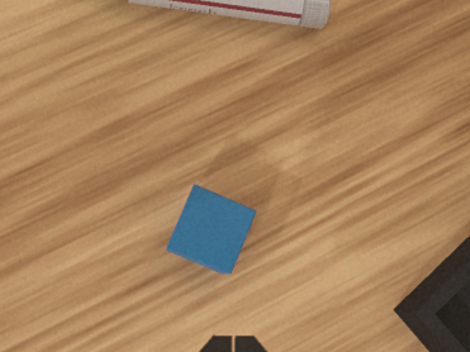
Q: How much should the hand move up or down, in its own frame, to line up with the cube @ (x=210, y=231)?
[A] up by 30 millimetres [B] down by 30 millimetres
A: [A] up by 30 millimetres
Q: To reach point (x=126, y=233), how far do I go left or right, up or down, forward or back?
[A] right by 47 millimetres, then down by 24 millimetres, then forward by 65 millimetres [B] left by 47 millimetres, then up by 24 millimetres, then forward by 65 millimetres [C] right by 47 millimetres, then up by 24 millimetres, then forward by 65 millimetres [D] left by 47 millimetres, then down by 24 millimetres, then forward by 65 millimetres
A: [B] left by 47 millimetres, then up by 24 millimetres, then forward by 65 millimetres
Q: How far does the cube @ (x=210, y=231) lie from the point of view of this shot?
[A] 200 millimetres [B] 117 millimetres
A: [A] 200 millimetres
